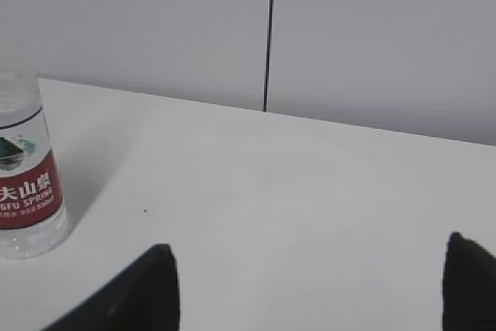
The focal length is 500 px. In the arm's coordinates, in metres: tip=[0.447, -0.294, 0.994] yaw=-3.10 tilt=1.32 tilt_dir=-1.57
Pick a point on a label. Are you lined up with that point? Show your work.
Label: pixel (22, 186)
Going straight down, the gripper lands: below the picture
Error right in the picture ~ -0.172 m
Error up in the picture ~ 0.193 m
Picture right, in the arm's axes = (cos(yaw), sin(yaw)) = (cos(-3.10), sin(-3.10)) = (-0.999, -0.042)
Picture up, in the arm's axes = (-sin(yaw), cos(yaw)) = (0.042, -0.999)
Move = error right * picture right + error up * picture up = -0.172 * (-0.999, -0.042) + 0.193 * (0.042, -0.999) = (0.180, -0.186) m
Target = tip + move = (0.447, -0.294) + (0.180, -0.186) = (0.627, -0.480) m
Length of the move = sqrt(0.180**2 + (-0.186)**2) = 0.259 m
Lined up (within 0.02 m)? 0.259 >= 0.02, so no
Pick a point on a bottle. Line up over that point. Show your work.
Bottle: pixel (27, 223)
Going straight down, the gripper lands: below the picture
Error right in the picture ~ -0.172 m
Error up in the picture ~ 0.189 m
Picture right, in the arm's axes = (cos(yaw), sin(yaw)) = (cos(-3.10), sin(-3.10)) = (-0.999, -0.042)
Picture up, in the arm's axes = (-sin(yaw), cos(yaw)) = (0.042, -0.999)
Move = error right * picture right + error up * picture up = -0.172 * (-0.999, -0.042) + 0.189 * (0.042, -0.999) = (0.180, -0.182) m
Target = tip + move = (0.447, -0.294) + (0.180, -0.182) = (0.627, -0.476) m
Length of the move = sqrt(0.180**2 + (-0.182)**2) = 0.256 m
Lined up before moving (within 0.02 m)? 0.256 >= 0.02, so no
